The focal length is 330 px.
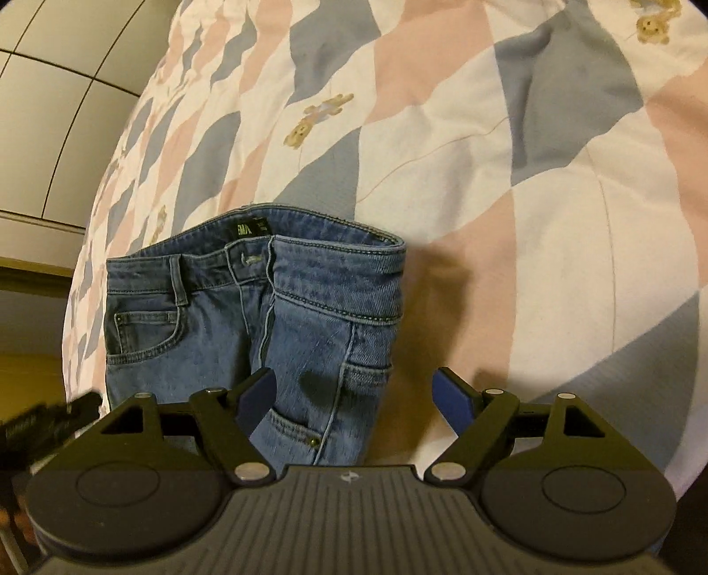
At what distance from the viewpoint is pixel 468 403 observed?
0.099 m

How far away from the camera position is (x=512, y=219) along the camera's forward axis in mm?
183

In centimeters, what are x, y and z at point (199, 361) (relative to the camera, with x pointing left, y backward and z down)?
(13.8, -28.0, 5.4)

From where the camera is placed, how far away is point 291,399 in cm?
17.9

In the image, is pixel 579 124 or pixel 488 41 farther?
pixel 488 41

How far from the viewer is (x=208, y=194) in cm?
39.5

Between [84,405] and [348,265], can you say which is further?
[84,405]

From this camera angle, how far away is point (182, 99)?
52.2cm

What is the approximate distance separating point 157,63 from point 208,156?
1.644 m

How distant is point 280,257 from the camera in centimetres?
20.7

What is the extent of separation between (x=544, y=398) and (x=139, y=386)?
32.7cm

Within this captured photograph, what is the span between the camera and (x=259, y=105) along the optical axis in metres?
0.358

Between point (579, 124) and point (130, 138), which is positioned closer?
point (579, 124)

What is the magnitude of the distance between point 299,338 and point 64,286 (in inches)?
138.11

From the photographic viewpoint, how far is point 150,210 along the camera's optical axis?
1.690 ft

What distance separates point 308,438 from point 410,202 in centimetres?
16.3

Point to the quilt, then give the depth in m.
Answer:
(531, 221), 0.176 m

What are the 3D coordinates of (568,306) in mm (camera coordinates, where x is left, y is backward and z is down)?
(-121, -155, 2)
